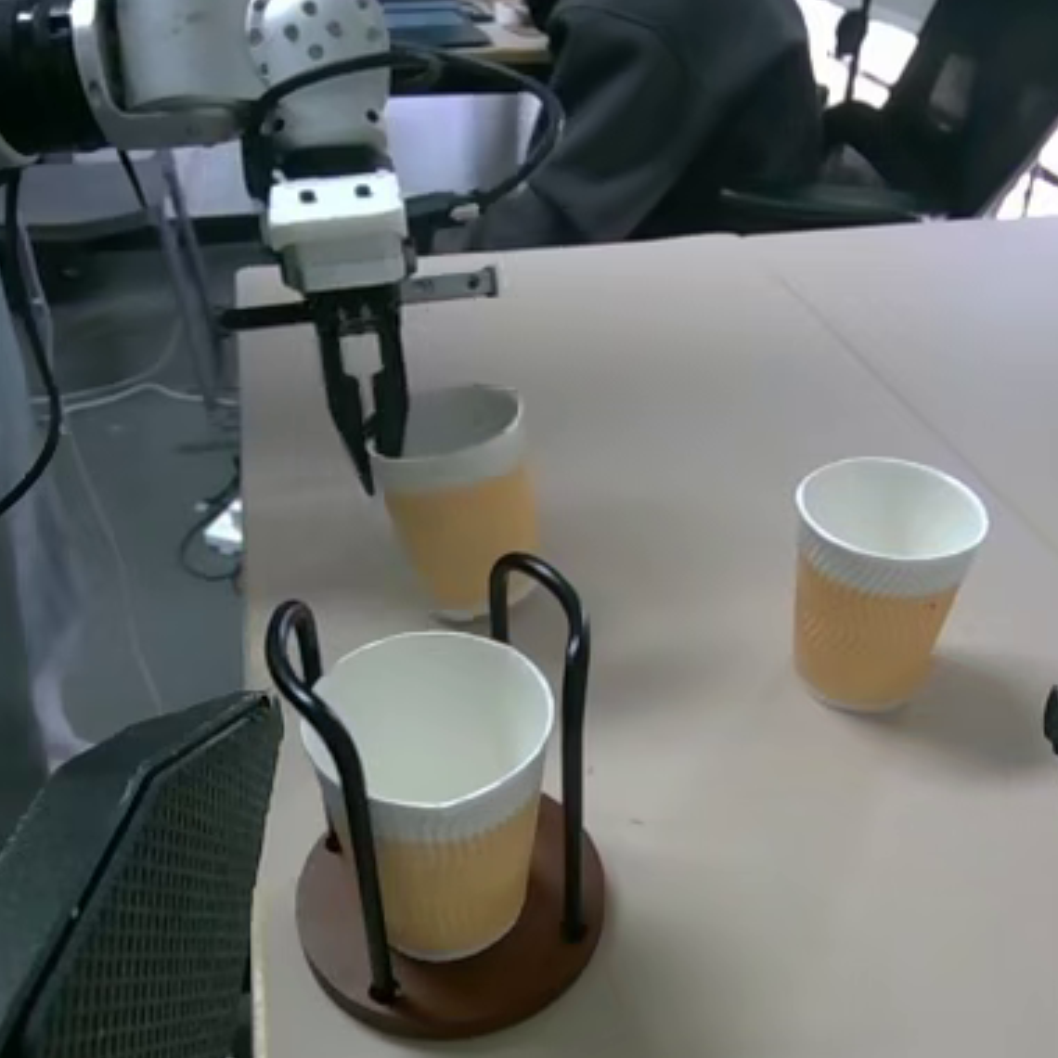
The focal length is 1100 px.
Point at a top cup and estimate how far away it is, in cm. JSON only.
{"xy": [460, 499], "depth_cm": 46.5}
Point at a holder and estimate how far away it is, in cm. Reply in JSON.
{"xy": [441, 1000], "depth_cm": 34.3}
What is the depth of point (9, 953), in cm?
6.2
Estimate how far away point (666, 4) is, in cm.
109.0
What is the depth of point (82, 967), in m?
0.063
